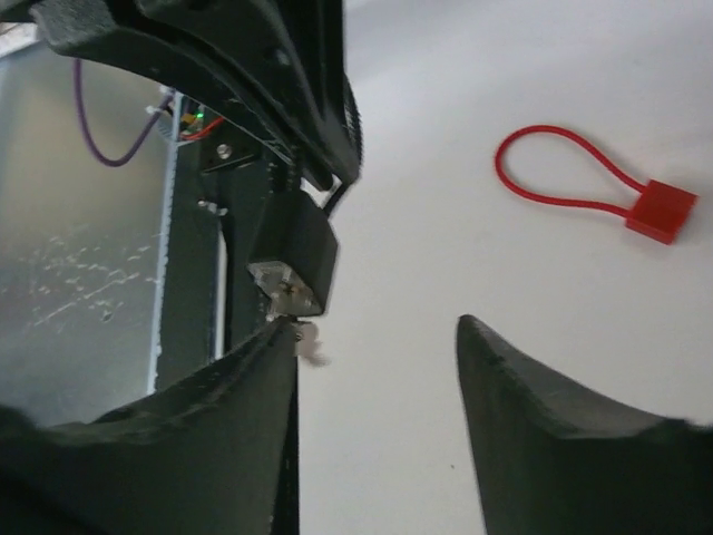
depth to the surface at column 85, row 142 (centimeters): 59.6
range to the surface at column 81, row 191 (centimeters): 56.7
estimated depth of the surface at column 99, row 291 (centimeters): 50.1
